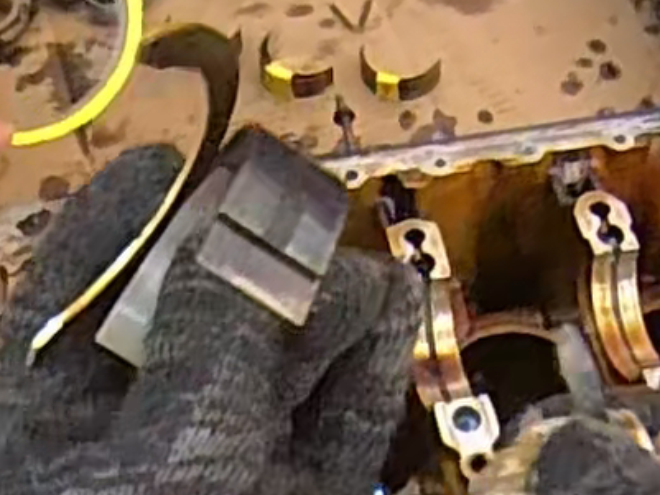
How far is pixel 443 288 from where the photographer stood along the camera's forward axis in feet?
1.796

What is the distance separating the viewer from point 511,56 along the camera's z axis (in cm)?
88.5

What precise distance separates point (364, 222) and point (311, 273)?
0.385m

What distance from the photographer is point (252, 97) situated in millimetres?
890

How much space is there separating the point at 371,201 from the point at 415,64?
1.125 feet

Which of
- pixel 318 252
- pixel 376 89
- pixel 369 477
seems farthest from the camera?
pixel 376 89

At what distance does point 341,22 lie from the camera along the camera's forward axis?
3.041ft

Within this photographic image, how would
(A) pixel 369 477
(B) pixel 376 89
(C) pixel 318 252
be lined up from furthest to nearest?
(B) pixel 376 89
(A) pixel 369 477
(C) pixel 318 252

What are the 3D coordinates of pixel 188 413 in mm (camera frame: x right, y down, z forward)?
(-26, 30, 201)

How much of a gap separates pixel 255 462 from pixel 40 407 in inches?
1.99

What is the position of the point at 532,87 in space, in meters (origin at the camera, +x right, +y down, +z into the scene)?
(0.158, -0.125, 0.877)

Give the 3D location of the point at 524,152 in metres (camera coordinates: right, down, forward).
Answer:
(0.098, -0.048, 0.565)

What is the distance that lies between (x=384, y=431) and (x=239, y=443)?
2.13 inches

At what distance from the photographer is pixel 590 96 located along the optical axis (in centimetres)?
87.9

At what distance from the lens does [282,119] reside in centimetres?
88.2

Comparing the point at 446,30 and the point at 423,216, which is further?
the point at 446,30

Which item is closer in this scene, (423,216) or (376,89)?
(423,216)

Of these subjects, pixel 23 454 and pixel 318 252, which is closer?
pixel 318 252

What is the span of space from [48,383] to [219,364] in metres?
0.041

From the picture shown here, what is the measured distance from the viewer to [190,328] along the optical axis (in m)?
0.213

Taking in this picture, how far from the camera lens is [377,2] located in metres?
0.941

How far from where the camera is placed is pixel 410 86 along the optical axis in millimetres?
873
